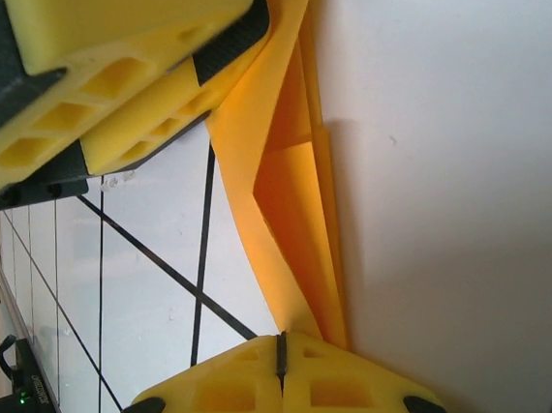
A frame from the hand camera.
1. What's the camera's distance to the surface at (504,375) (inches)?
Roughly 2.4 inches from the viewpoint.
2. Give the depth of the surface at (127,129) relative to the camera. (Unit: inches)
The camera is 3.6 inches from the surface at (127,129).
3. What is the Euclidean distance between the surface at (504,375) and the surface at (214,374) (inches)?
I get 2.0 inches.
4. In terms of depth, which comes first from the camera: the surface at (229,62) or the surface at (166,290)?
The surface at (229,62) is nearer the lens.
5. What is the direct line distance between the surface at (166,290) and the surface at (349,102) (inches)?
~4.2 inches
